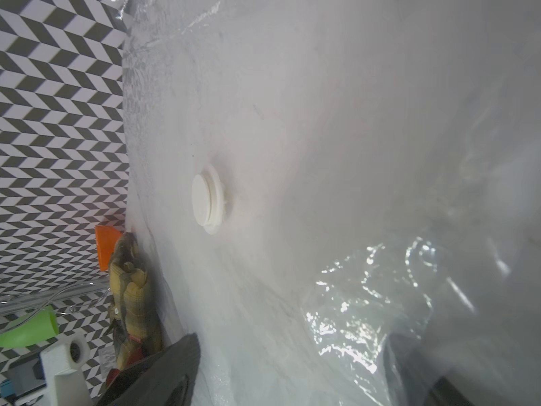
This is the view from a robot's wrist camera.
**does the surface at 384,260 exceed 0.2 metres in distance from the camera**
no

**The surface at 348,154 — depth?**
9.6 centimetres

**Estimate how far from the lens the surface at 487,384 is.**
7.8 centimetres

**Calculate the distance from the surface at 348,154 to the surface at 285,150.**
3.6 centimetres

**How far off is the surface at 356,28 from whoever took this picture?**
8.7 centimetres

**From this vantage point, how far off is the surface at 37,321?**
58.9 centimetres

